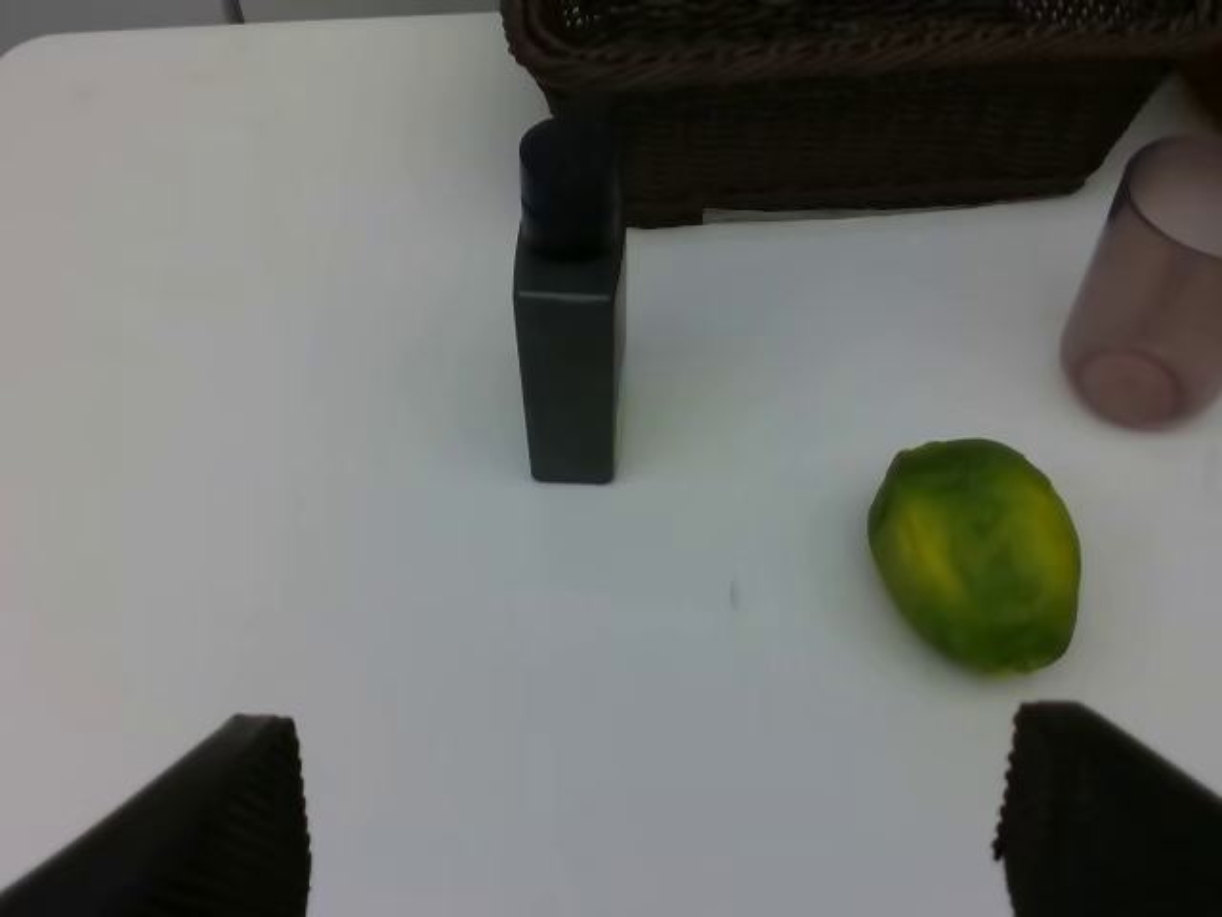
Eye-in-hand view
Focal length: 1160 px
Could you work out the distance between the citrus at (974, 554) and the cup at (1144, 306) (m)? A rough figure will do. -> Best guess: 0.12 m.
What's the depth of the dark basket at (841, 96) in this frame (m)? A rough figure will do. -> Around 0.48 m.
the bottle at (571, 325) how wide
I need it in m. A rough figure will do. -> It's about 0.03 m across.
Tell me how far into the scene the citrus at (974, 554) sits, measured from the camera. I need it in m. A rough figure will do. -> Roughly 0.38 m.
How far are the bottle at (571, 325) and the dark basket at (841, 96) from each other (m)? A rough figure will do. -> About 0.19 m, straight-line.
